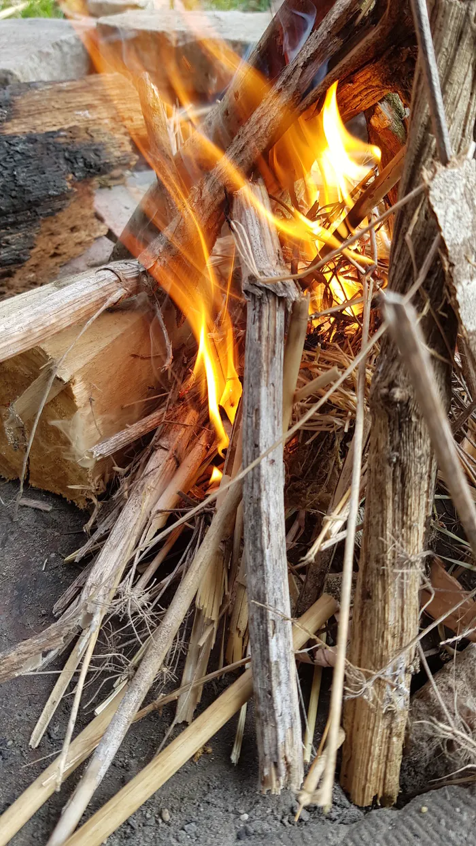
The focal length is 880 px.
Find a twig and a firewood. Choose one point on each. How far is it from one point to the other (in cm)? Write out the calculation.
Twig: pixel (345, 574), depth ≈ 37.5 cm
Firewood: pixel (266, 496), depth ≈ 42.6 cm
Offset across the image ≈ 4.3 cm
Depth offset = 42.6 - 37.5 = 5.1 cm
Total distance = sqrt(offset across the image^2 + depth offset^2) = sqrt(4.3^2 + 5.1^2) = 6.7 cm
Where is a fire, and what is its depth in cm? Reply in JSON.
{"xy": [285, 175], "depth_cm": 53.3}
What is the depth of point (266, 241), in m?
0.47
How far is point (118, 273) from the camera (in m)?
0.54
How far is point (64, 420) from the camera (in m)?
0.56
